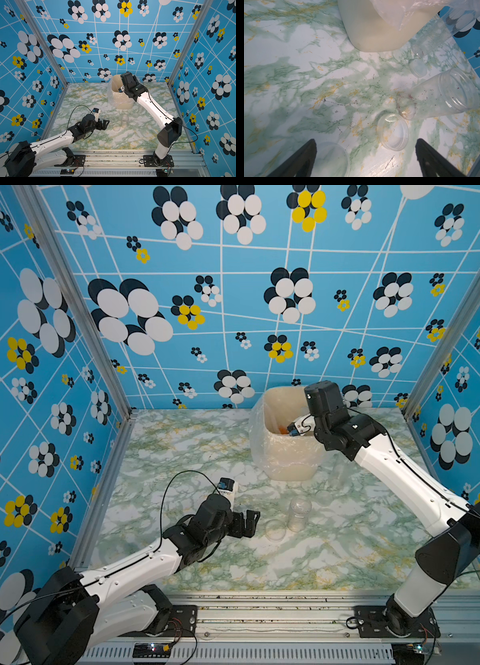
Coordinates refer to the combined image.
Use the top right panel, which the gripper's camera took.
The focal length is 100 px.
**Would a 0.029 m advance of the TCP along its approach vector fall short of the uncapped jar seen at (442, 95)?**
yes

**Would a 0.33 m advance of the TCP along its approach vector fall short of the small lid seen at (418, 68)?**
no

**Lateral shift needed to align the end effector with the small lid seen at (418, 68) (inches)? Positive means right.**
6.5

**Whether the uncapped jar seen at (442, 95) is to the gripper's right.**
yes

